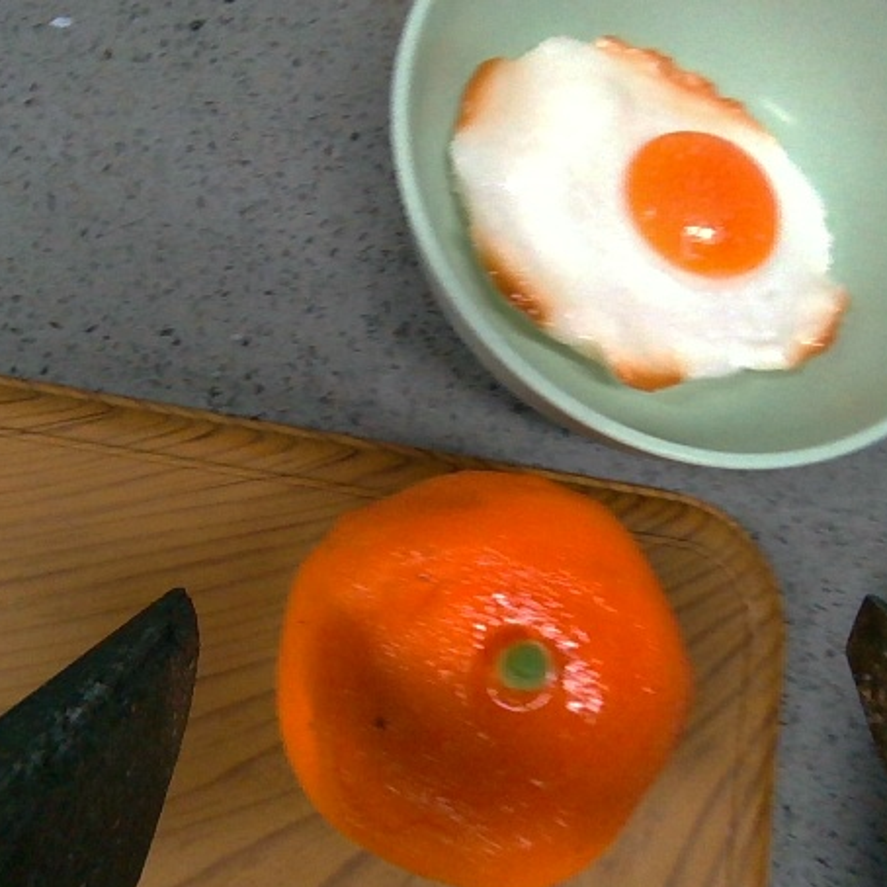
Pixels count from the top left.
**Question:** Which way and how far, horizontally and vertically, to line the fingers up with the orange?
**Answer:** 0.5 centimeters to the left and 1.4 centimeters down, then it's aligned.

